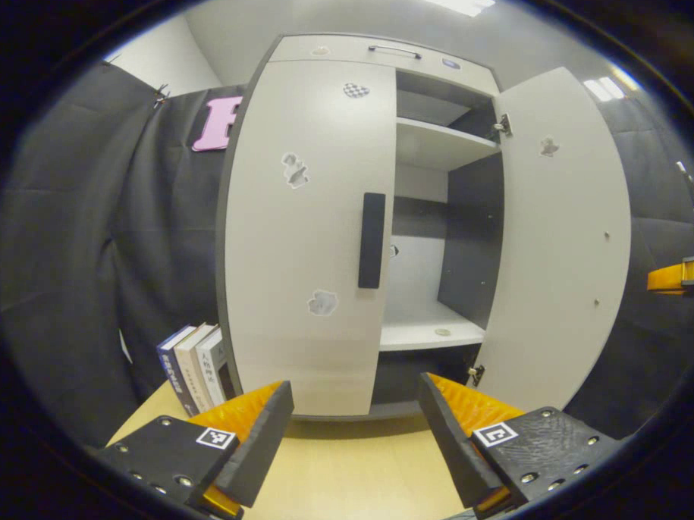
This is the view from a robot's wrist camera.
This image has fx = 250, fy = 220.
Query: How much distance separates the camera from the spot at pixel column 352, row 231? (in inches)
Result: 14.1 inches, roughly.
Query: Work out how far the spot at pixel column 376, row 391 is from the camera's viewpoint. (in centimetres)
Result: That's 52.3 centimetres.
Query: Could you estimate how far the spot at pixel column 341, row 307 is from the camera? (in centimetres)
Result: 37.4 centimetres from the camera.
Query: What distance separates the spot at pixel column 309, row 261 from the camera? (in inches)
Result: Approximately 14.1 inches.
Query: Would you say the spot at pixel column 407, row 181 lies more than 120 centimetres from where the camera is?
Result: no
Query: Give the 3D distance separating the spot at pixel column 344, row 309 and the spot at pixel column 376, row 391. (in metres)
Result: roughly 0.331 metres
